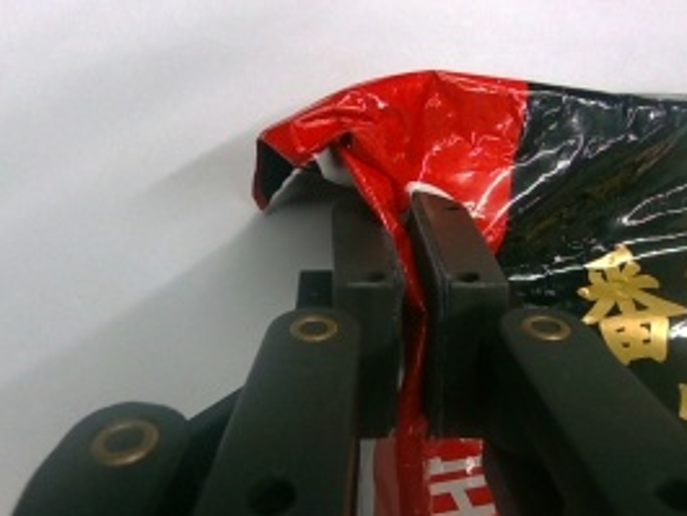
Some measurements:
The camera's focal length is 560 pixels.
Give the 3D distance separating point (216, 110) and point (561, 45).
About 9.5 centimeters.
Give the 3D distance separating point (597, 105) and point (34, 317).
About 10.8 centimeters.
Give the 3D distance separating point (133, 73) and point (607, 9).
About 13.1 centimeters.
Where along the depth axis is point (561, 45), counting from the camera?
About 15.1 centimeters.
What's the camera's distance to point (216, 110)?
About 12.0 centimeters.
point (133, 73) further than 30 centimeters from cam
No.
